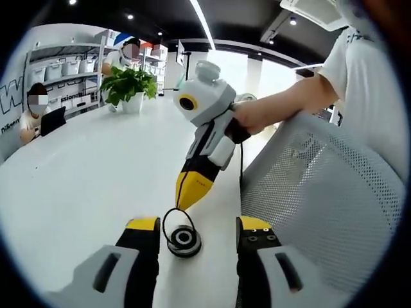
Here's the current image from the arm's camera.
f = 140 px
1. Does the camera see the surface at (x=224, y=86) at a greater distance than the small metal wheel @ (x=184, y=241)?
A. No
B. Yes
B
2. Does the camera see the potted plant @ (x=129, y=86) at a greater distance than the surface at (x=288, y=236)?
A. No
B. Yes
B
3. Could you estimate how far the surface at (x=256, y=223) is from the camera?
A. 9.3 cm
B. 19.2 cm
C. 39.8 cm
A
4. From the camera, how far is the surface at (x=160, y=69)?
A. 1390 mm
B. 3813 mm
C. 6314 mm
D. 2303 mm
B
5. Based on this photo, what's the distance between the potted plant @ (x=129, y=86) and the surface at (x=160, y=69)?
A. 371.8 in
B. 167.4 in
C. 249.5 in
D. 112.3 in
B
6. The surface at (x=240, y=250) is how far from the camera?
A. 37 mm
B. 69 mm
B
